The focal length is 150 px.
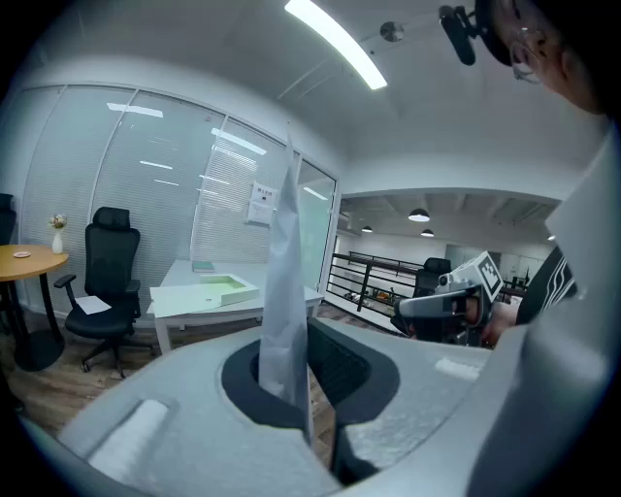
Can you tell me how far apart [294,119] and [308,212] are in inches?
58.28

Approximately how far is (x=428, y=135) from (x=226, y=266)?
347.5cm

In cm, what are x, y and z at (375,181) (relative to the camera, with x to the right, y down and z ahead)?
(115.1, -114.2, 227.4)

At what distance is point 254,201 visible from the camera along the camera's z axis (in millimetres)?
1651

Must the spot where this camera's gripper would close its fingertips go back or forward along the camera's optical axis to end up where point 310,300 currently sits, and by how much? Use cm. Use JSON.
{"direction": "forward", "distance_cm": 82.7}

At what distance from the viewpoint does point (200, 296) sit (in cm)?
65.8

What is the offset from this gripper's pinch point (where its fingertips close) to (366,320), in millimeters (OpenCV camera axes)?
(914, 1141, 2025)

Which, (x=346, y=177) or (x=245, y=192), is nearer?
(x=245, y=192)

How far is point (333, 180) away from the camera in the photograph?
2.600 meters

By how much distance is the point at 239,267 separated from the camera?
1438 millimetres

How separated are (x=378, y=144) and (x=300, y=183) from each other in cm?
174.0

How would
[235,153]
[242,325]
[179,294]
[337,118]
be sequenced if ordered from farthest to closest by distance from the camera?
[337,118] > [242,325] > [235,153] > [179,294]

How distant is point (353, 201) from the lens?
4.694m

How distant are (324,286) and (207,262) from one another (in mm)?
2046

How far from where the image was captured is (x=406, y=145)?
1.919 m

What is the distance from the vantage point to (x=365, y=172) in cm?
242.0

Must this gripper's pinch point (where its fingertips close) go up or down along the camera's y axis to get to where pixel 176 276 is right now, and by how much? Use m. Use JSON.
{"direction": "down", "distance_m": 0.151}

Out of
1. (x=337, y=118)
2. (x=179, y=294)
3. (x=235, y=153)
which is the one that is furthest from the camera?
(x=337, y=118)

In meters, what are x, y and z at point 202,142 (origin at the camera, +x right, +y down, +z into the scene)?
(-1.130, -1.112, 1.142)

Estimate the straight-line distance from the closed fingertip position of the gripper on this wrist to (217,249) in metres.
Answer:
1.668

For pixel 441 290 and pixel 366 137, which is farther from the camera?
pixel 366 137

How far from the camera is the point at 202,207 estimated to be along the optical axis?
127.9 cm

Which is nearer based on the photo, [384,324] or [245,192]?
[245,192]

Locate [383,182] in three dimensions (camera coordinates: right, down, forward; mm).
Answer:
(1241, -1071, 2175)

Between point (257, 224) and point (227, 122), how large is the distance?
129.5cm

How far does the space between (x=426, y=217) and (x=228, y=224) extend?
400.0 cm

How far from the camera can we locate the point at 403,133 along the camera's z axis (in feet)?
6.359
